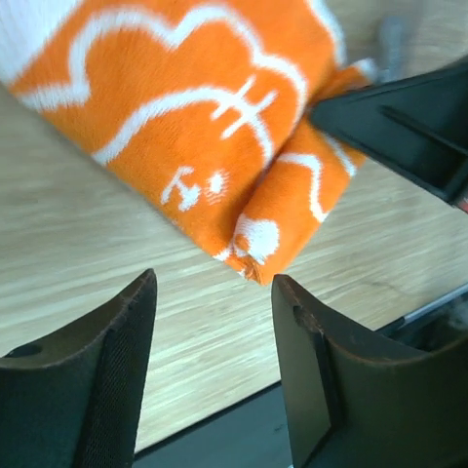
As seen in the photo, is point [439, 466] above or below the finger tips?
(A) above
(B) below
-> (B) below
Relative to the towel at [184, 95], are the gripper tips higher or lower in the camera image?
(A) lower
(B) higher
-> (A) lower
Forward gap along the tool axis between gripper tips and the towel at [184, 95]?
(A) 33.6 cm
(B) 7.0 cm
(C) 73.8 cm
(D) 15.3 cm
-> (B) 7.0 cm
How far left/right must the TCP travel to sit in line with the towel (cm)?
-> 1.4 cm left
